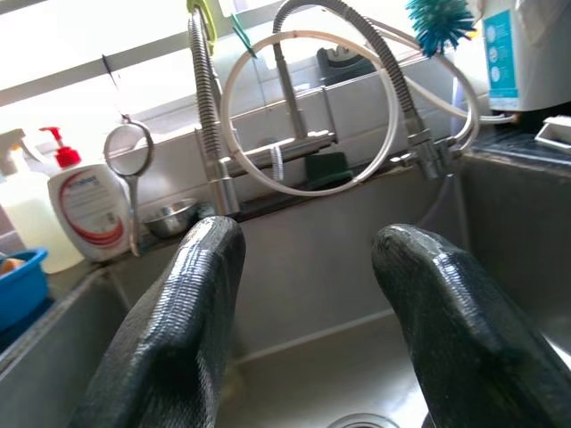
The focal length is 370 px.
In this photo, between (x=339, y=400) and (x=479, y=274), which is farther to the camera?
(x=339, y=400)

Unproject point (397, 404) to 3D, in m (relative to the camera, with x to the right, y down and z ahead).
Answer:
(0.131, 0.234, 0.420)

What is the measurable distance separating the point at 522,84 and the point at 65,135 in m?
0.606

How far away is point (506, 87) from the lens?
1.496 ft

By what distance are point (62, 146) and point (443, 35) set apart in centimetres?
49.0

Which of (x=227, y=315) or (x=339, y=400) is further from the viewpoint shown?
(x=339, y=400)

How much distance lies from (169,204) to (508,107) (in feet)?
1.615

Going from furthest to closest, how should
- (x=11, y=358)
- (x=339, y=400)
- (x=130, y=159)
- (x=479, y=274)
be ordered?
1. (x=130, y=159)
2. (x=339, y=400)
3. (x=11, y=358)
4. (x=479, y=274)

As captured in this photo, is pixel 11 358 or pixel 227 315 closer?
pixel 227 315

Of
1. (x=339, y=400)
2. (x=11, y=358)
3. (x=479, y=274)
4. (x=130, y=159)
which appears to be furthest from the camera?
(x=130, y=159)

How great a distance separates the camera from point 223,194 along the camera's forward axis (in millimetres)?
309

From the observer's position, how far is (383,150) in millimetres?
505

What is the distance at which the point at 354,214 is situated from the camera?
1.688 ft

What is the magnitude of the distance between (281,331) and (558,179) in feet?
1.339

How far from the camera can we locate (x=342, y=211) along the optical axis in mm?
512

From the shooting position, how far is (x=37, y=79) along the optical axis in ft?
1.676

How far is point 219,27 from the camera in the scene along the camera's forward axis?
19.45 inches

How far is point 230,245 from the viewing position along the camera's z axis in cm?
8.8

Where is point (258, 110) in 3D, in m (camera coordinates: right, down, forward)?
(-0.044, -0.146, 0.528)

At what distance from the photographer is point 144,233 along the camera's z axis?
519 mm

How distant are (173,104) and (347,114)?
274 mm

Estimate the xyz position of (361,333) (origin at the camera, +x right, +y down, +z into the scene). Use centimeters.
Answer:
(11.3, 19.2, 54.2)

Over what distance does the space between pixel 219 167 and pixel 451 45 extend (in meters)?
0.274
